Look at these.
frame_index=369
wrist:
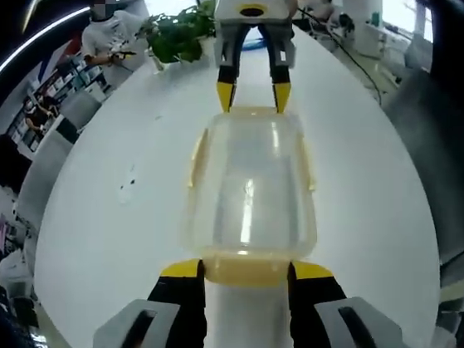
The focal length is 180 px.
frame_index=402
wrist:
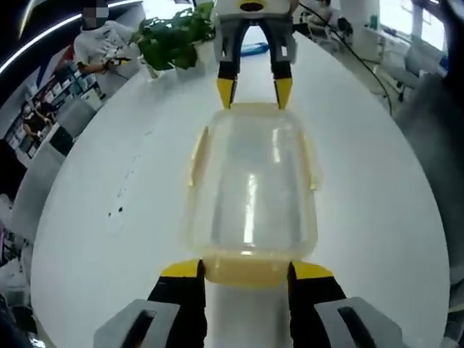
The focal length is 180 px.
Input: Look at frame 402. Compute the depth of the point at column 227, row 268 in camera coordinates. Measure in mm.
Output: Somewhere near 108mm.
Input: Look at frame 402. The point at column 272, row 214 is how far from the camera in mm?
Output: It's about 196mm away.
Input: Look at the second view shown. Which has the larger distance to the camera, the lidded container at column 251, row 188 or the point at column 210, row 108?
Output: The point at column 210, row 108 lies farther out.
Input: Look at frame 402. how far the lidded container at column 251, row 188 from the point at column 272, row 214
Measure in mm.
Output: approx 44mm
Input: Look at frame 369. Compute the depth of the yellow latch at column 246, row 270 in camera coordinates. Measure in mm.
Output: 107mm, roughly.
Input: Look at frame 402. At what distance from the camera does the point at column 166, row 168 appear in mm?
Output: 314mm or so.
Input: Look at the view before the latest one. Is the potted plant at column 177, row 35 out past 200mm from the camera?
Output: yes
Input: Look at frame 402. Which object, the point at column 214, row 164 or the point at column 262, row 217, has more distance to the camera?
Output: Probably the point at column 214, row 164.
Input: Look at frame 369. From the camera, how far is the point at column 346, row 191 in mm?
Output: Roughly 226mm from the viewpoint.
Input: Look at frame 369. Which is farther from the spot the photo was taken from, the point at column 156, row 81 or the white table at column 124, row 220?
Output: The point at column 156, row 81, it's more distant.
